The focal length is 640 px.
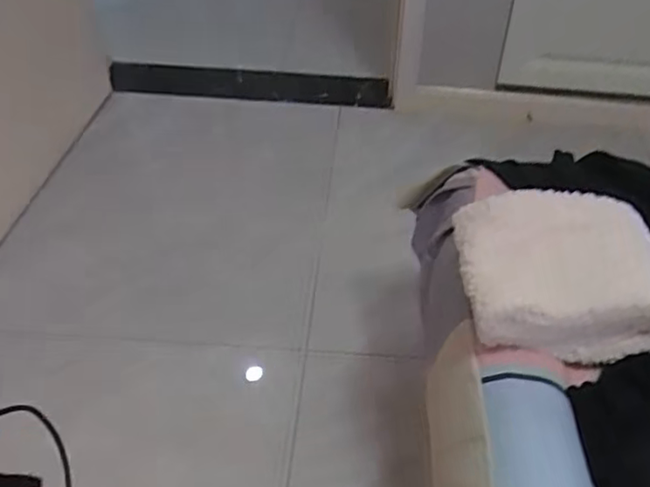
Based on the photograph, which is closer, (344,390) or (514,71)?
(344,390)

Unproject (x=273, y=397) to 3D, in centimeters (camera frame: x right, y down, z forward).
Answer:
(-9.3, 27.7, 115.3)

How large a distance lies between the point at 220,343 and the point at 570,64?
3.575 ft

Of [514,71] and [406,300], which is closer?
[406,300]

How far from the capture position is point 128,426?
1.152 m

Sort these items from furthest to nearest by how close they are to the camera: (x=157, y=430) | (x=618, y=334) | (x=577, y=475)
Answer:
(x=157, y=430) > (x=618, y=334) > (x=577, y=475)

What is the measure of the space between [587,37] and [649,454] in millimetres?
1225

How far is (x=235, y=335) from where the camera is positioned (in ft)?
3.886

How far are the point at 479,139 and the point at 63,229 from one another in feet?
3.375

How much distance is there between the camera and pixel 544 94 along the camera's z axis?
1.579 metres

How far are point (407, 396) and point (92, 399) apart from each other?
0.569 metres

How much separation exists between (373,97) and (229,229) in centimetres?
52.0

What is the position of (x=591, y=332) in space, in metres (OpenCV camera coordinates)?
(0.276, 0.092, 0.644)

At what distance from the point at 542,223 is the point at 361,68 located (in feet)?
5.655

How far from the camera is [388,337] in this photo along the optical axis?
116.7 cm

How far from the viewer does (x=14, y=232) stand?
55.02 inches

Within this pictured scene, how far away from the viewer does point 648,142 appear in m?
1.607

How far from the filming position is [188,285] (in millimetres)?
1274

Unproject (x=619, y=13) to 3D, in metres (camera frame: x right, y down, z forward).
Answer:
(0.706, -0.552, 1.486)

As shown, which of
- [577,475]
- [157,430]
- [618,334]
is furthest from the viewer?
[157,430]

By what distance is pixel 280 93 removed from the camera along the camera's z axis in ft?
5.538

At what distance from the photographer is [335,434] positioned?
113.8 cm
